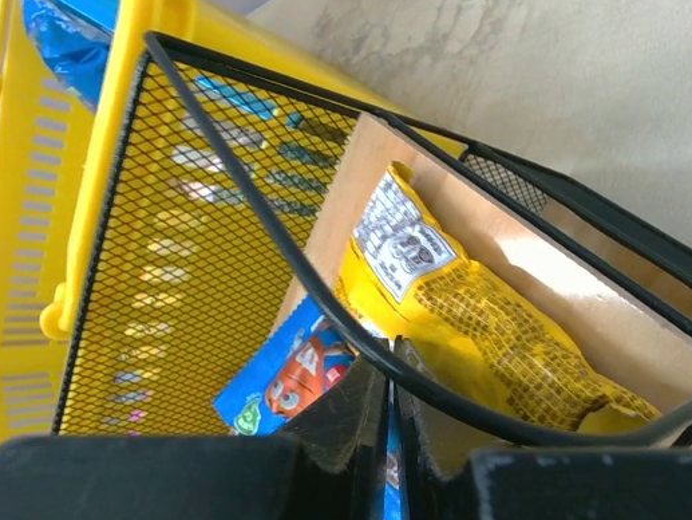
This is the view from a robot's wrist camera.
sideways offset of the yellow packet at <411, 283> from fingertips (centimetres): right: 0.6
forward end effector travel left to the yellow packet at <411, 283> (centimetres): 1.3
